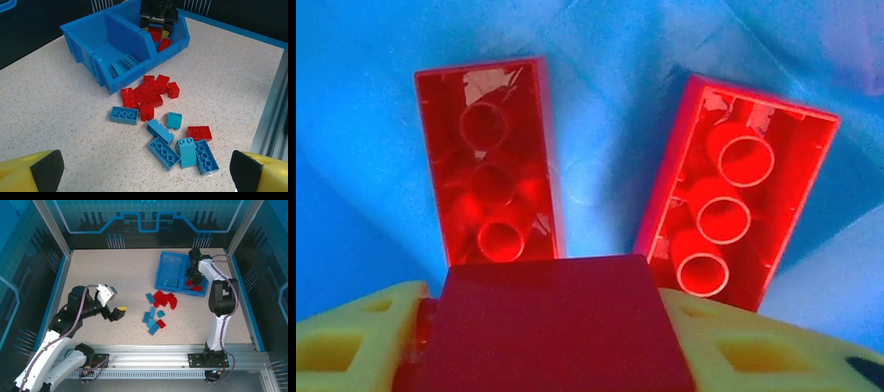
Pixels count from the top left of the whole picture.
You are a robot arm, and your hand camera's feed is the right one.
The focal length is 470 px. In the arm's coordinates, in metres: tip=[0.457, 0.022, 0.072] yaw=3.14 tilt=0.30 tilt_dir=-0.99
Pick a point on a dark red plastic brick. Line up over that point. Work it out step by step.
Dark red plastic brick: pixel (550, 353)
Spot straight below the gripper: (559, 245)
Gap right in the picture ≈ 0.005 m
Gap up in the picture ≈ 0.010 m (measured parallel to the ground, though from here the point appears below the landing spot)
Picture right, in the arm's axes = (cos(yaw), sin(yaw)) = (cos(3.14), sin(3.14)) = (-1.000, 0.002)
Picture up, in the arm's axes = (-sin(yaw), cos(yaw)) = (-0.002, -1.000)
Move = gap right · picture right + gap up · picture up = 0.005 · (-1.000, 0.002) + 0.010 · (-0.002, -1.000) = (-0.005, -0.010) m
New position = tip + move = (0.457, 0.022) + (-0.005, -0.010) = (0.452, 0.012) m
Length of the move = √((-0.005)² + (-0.010)²) = 0.011 m
Lined up to begin with (within 0.02 m)? 0.011 < 0.02, so yes
